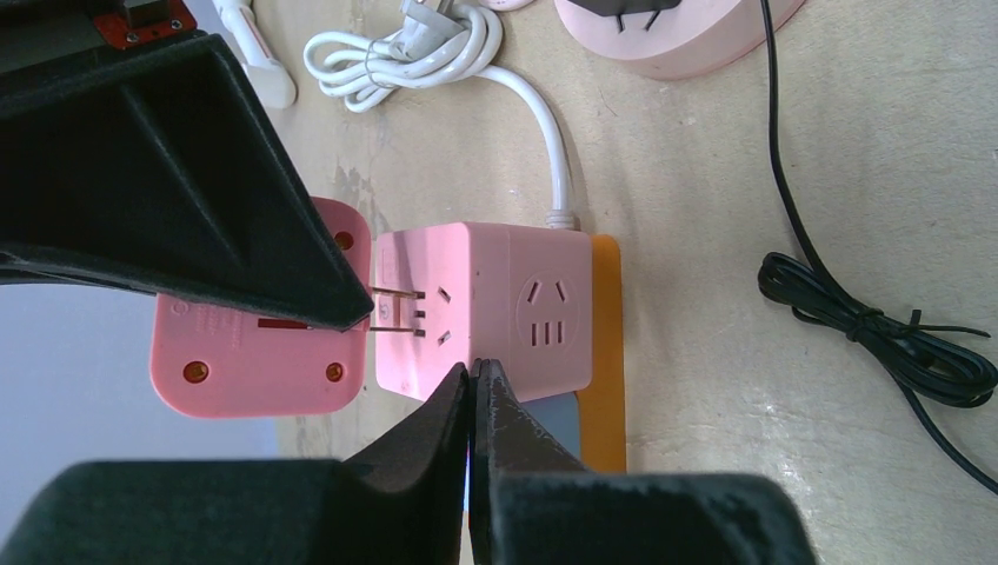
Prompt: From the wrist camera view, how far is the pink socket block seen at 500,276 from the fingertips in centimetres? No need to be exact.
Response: The Euclidean distance from the gripper fingertips to the pink socket block seen at 500,276 is 3 cm.

